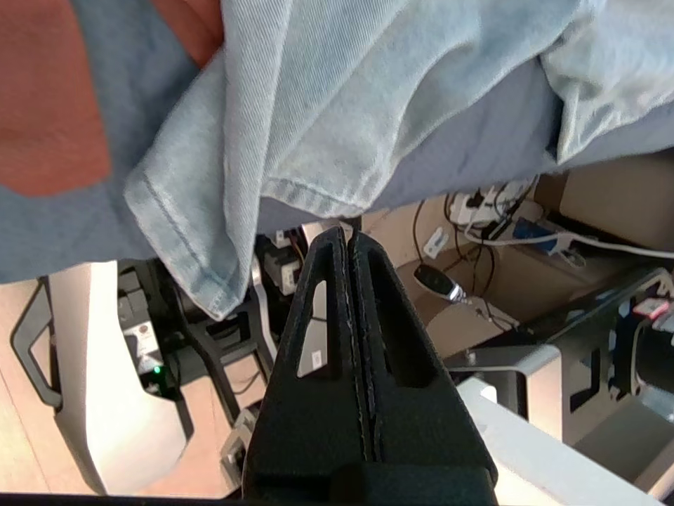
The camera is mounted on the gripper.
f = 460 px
(1) please estimate depth for the spot at 235,256
Solution: 10.2in.
(2) When you look at this picture and think about how far things are from the camera, which would you say is nearer, the spot at 484,133 or the spot at 595,256?
Solution: The spot at 484,133.
(3) Determine whether the spot at 419,34 or the spot at 163,56 is closer to the camera.
Solution: The spot at 163,56.
(4) distance camera the spot at 93,481
Solution: 31.0in.
(5) Need depth of the spot at 375,91 from the camera.
Solution: 11.7in.
